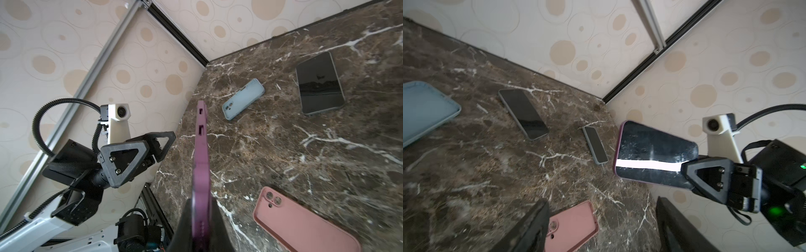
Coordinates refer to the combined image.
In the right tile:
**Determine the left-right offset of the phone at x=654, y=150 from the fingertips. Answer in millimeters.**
Right: 74 mm

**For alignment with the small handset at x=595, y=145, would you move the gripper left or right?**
Left

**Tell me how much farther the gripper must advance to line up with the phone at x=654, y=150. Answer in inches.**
3.9 in

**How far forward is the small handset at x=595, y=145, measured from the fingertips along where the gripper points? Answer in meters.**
0.391 m

